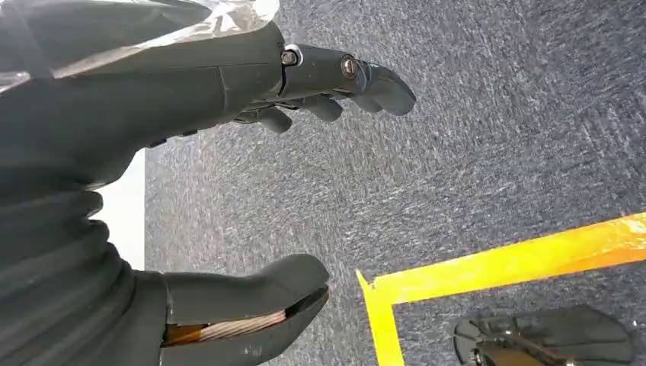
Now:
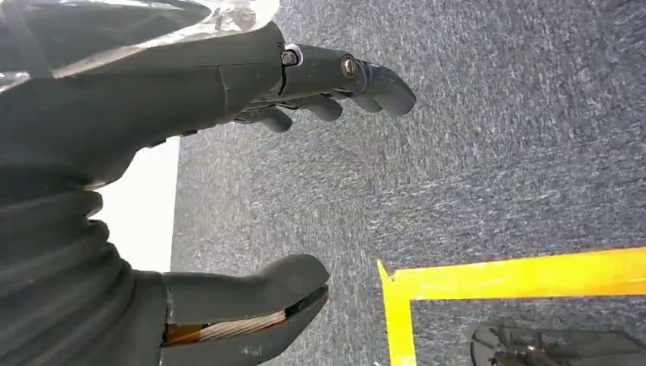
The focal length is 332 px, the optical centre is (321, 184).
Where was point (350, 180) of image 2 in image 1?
[322, 194]
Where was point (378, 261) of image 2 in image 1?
[357, 270]
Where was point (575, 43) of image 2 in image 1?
[510, 49]
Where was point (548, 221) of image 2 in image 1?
[508, 211]
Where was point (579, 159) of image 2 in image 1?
[527, 152]
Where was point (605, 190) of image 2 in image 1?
[553, 177]
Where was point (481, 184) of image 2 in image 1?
[444, 184]
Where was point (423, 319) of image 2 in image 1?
[406, 321]
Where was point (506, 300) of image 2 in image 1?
[481, 291]
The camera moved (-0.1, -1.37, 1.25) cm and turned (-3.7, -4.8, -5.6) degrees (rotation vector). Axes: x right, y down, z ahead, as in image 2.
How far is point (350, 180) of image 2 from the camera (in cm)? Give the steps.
Same point in image 1: (322, 194)
Lens distortion: small
Without the rotation = (322, 194) rotated by (3.7, 4.8, 5.6) degrees = (350, 174)
Shift in y = 174 − 180 = -6 px, too small to triangulate
Estimated depth ≈ 84.4 cm
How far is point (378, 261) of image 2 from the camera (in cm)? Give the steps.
Same point in image 1: (357, 270)
Lens distortion: small
Without the rotation = (357, 270) rotated by (3.7, 4.8, 5.6) degrees = (377, 253)
Shift in y = 253 − 261 = -8 px, too small to triangulate
Estimated depth ≈ 73.7 cm
